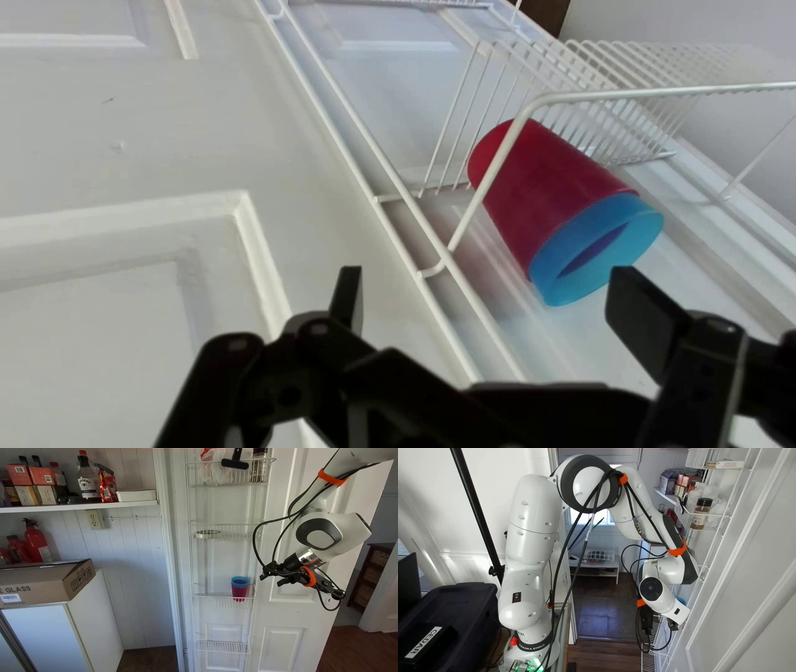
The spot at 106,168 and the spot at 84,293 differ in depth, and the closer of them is the spot at 84,293.
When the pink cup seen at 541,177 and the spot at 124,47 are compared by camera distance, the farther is the spot at 124,47.
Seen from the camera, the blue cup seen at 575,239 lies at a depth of 22.3 cm.
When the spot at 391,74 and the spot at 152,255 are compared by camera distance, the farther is the spot at 391,74.
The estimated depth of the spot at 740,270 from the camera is 34.6 cm.
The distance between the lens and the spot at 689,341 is 10.5 cm.
